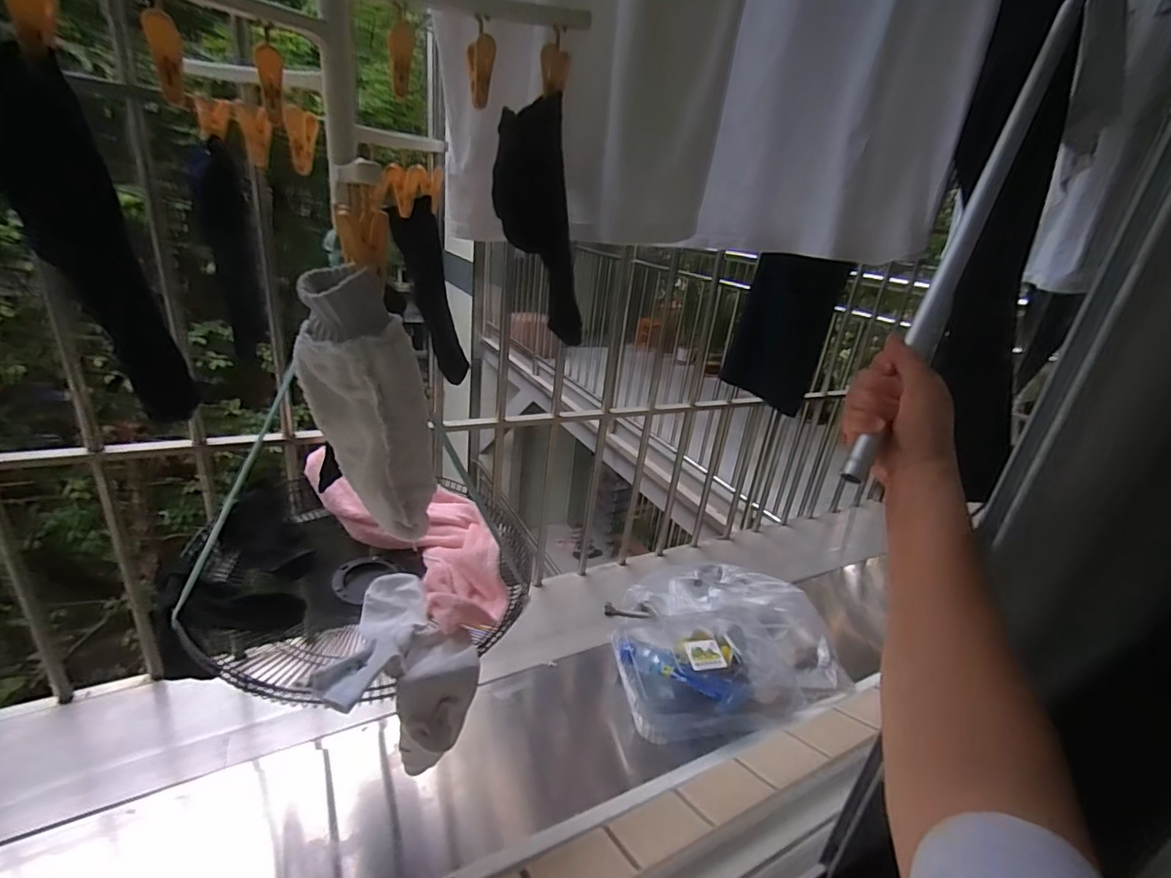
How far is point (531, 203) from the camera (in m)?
0.538
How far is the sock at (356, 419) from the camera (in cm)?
38.1
